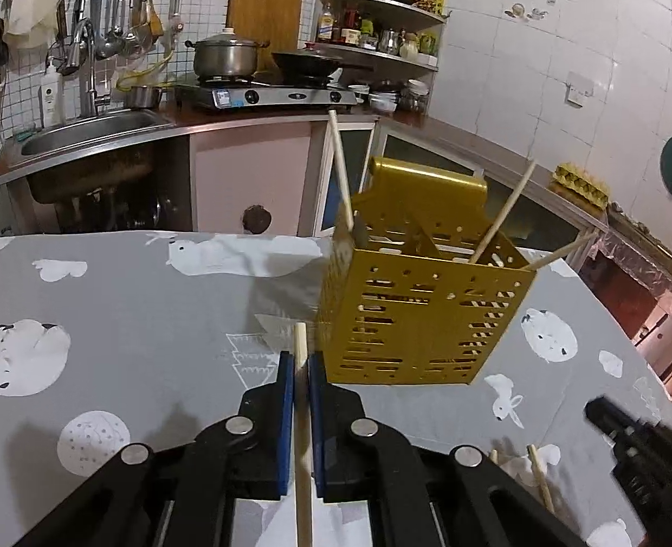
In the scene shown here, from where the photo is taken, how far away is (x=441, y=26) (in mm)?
1491

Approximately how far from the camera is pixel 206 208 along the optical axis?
3.581 feet

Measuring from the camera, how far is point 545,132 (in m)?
1.389

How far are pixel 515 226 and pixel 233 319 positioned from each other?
1.268 metres

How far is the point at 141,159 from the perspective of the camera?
33.65 inches

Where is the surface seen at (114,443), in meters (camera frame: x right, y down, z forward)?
(-0.154, 0.121, 0.177)

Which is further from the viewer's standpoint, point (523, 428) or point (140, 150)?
point (140, 150)

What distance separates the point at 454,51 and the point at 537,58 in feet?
1.619

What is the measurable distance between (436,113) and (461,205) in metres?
1.832

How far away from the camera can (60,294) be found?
0.863ft

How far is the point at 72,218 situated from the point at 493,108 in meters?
2.141

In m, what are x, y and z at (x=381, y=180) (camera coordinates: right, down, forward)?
(0.036, -0.071, 0.250)

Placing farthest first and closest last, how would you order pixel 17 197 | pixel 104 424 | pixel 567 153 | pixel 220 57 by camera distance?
pixel 567 153 → pixel 220 57 → pixel 17 197 → pixel 104 424

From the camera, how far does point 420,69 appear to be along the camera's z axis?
169.6cm

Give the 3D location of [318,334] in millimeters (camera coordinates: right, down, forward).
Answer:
(-15, 53, 293)

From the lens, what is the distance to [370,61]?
1.747 meters

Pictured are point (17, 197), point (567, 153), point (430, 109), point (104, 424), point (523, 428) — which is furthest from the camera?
point (430, 109)

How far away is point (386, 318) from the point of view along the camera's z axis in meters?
0.231

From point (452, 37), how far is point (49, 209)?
2.236 meters

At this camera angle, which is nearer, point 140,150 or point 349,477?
point 349,477

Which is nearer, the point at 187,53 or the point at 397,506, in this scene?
the point at 397,506

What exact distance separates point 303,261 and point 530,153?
1.681 meters

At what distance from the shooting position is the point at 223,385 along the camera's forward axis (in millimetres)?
243
